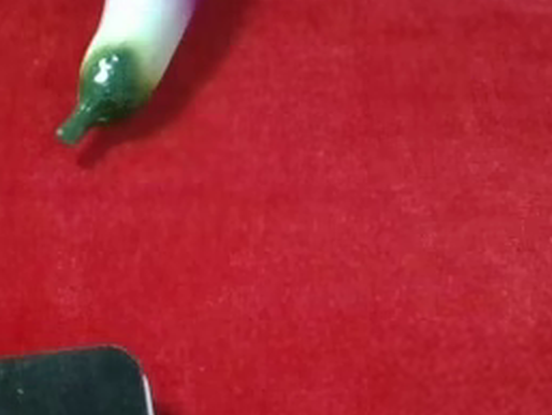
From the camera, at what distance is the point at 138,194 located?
481 millimetres

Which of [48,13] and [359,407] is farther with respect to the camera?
[48,13]

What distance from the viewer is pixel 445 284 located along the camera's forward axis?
0.46 m

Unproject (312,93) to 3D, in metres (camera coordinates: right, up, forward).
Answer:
(0.015, 0.046, 0.519)

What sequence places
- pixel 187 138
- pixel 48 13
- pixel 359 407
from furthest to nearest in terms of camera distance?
pixel 48 13, pixel 187 138, pixel 359 407

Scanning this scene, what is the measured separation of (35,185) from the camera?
480 mm

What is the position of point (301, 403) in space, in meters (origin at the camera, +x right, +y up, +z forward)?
(0.008, -0.064, 0.430)

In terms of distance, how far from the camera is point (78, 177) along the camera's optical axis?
0.48m

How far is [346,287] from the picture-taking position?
1.512 feet

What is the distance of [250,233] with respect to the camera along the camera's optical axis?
1.552ft

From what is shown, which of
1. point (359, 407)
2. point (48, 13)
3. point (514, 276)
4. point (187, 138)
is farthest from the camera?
point (48, 13)

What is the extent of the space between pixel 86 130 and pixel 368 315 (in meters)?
0.13

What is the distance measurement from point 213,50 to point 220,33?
1.1 cm

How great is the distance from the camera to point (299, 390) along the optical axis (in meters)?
0.43

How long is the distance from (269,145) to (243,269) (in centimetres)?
6.1

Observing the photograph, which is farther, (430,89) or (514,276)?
(430,89)

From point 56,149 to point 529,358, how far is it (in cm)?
19.0

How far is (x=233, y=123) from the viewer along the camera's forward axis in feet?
1.66

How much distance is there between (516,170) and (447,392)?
105 millimetres

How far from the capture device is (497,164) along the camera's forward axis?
502mm

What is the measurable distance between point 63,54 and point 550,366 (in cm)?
22.8

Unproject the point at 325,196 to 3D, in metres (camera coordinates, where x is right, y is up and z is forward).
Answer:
(0.019, 0.004, 0.486)
